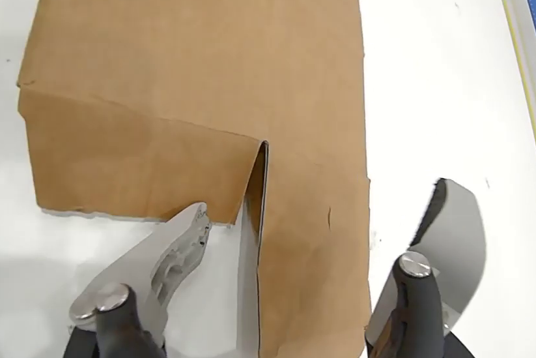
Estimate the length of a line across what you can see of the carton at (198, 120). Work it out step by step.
True span ≈ 16.2 cm
Edge pixels: (25, 124), (365, 117)
Span in the image = √((365 − 25)² + (124 − 117)²) = 340 px
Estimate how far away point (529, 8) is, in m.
2.456
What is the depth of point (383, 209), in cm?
20.1
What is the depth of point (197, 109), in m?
0.127
